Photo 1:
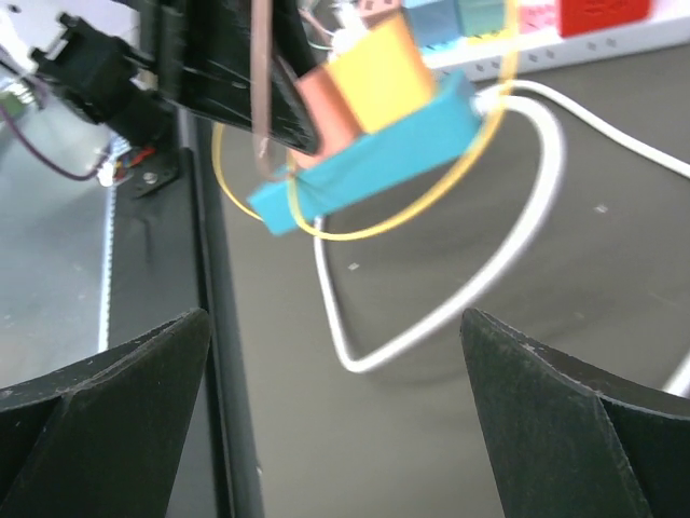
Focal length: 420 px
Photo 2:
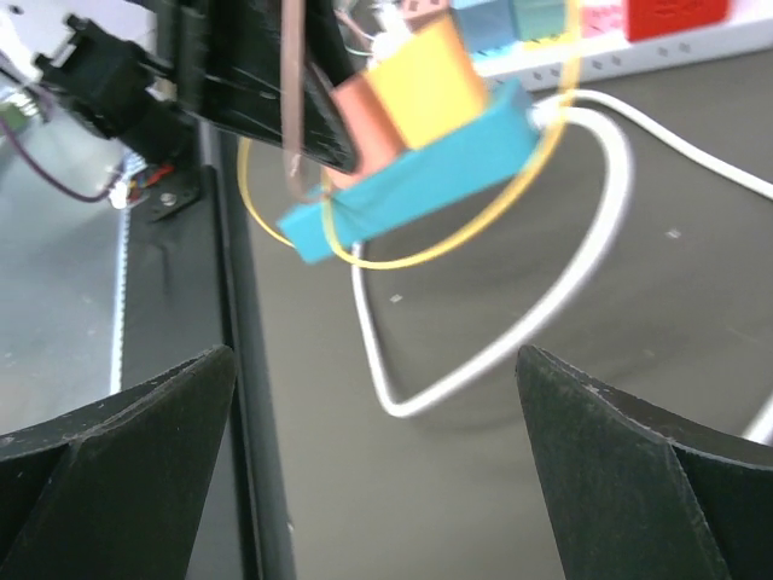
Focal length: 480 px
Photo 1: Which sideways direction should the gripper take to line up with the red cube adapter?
right
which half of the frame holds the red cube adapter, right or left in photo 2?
right
